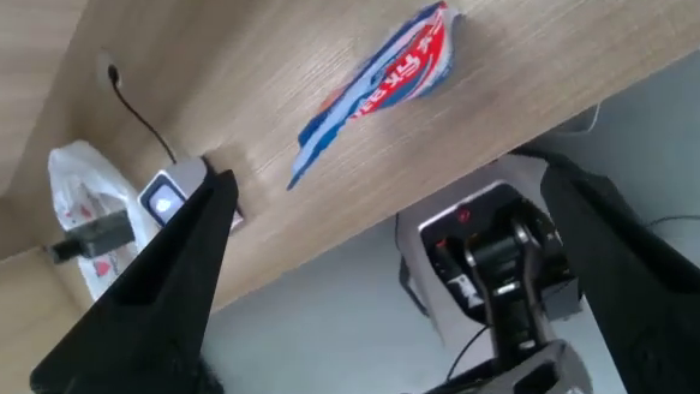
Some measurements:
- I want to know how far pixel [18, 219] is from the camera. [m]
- approx. 0.91 m
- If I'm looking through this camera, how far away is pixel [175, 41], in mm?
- approx. 518 mm
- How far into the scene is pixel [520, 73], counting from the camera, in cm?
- approx. 34 cm
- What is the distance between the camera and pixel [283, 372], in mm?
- approx. 1822 mm
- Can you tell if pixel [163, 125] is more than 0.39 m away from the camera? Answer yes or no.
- yes
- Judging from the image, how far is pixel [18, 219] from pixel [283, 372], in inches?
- approx. 50 in
